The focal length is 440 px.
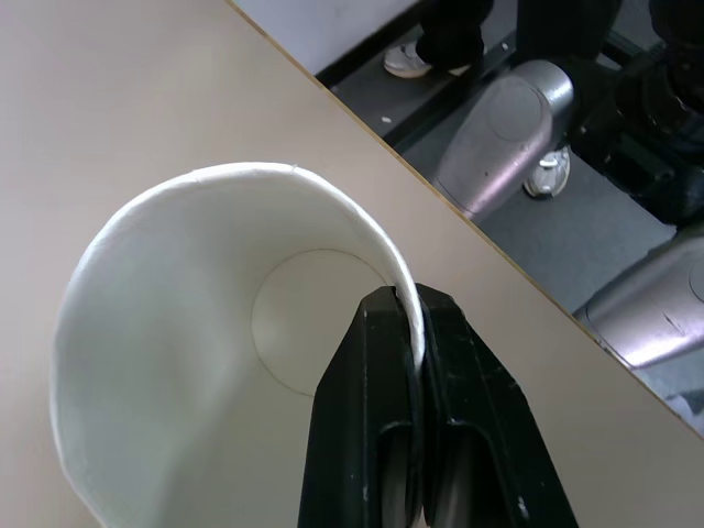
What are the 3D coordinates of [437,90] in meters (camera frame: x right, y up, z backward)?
(0.203, 0.430, -1.043)

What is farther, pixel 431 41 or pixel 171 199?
pixel 431 41

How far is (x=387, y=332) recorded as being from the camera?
0.229ft

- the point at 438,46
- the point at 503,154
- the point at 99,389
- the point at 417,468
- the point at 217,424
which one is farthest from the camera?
the point at 438,46

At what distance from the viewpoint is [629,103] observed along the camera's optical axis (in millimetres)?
340

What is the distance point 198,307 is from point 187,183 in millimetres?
55

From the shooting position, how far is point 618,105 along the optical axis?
1.142 feet

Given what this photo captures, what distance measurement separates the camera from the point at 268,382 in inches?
5.63

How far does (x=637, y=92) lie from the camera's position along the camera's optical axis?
0.33m

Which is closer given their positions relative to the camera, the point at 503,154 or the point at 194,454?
the point at 194,454

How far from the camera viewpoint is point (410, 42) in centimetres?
108.0

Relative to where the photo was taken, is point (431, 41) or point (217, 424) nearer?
point (217, 424)

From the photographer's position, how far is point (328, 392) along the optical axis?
64mm

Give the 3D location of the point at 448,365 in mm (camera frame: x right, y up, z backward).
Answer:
(14, -15, -65)

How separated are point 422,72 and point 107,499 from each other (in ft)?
3.68

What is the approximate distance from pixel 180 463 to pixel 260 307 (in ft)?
0.19

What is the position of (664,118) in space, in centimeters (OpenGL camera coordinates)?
(22.9, 11.1, -31.4)

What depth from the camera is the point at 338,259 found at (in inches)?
5.51

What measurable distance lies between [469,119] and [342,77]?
716 mm

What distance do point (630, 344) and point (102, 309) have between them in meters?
0.48

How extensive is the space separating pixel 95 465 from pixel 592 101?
439 mm

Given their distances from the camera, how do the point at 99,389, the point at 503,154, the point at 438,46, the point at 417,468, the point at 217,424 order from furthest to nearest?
1. the point at 438,46
2. the point at 503,154
3. the point at 217,424
4. the point at 99,389
5. the point at 417,468

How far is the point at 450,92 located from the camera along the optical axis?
1.03 m
